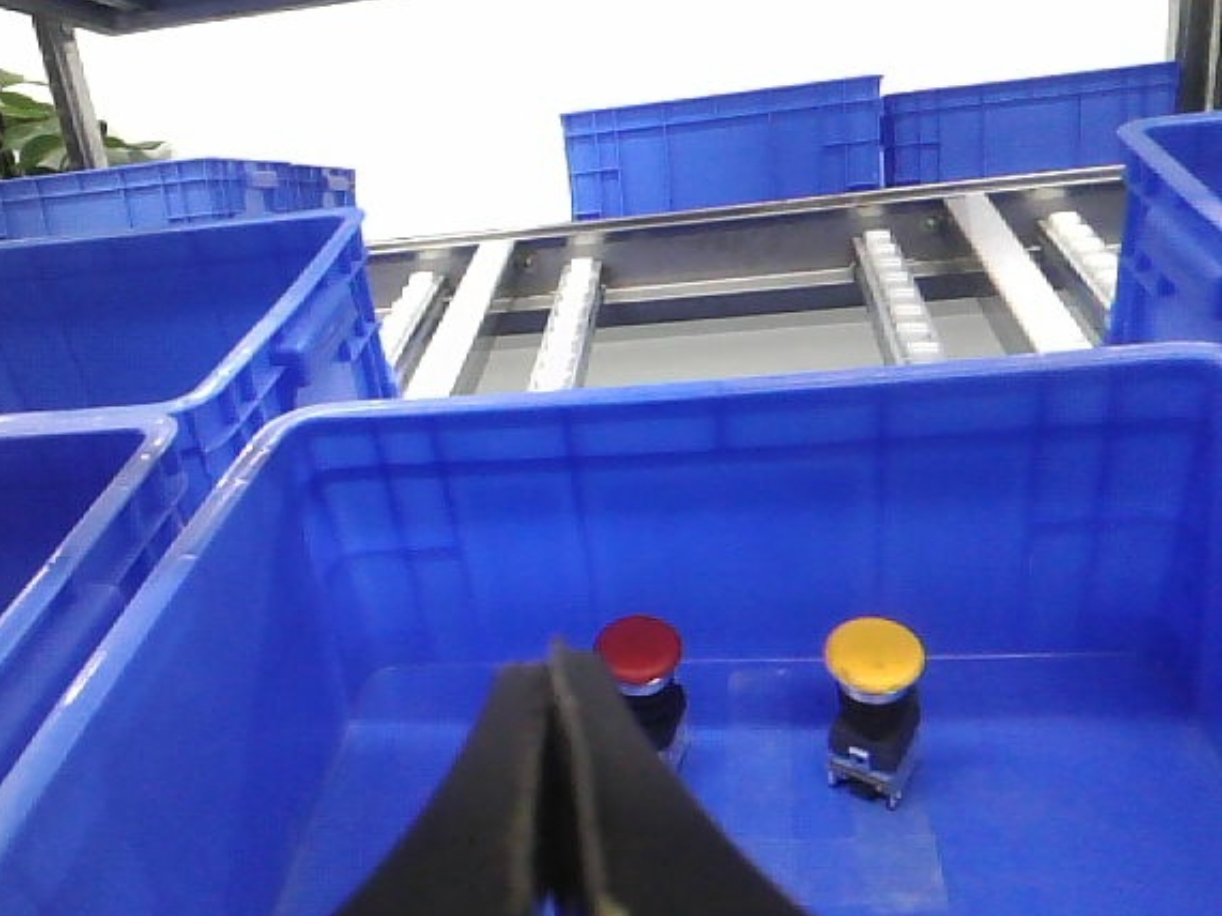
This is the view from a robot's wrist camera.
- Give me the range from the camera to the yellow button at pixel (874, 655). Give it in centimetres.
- I'd say 43.3 centimetres.
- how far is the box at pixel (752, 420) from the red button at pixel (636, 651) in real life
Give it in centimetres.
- I get 11.5 centimetres.
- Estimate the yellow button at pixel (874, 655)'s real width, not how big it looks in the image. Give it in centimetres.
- 3.9 centimetres wide.
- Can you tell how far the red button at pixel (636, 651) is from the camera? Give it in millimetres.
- It's about 456 millimetres away.
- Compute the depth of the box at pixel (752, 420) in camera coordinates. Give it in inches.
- 18.6 inches or so.
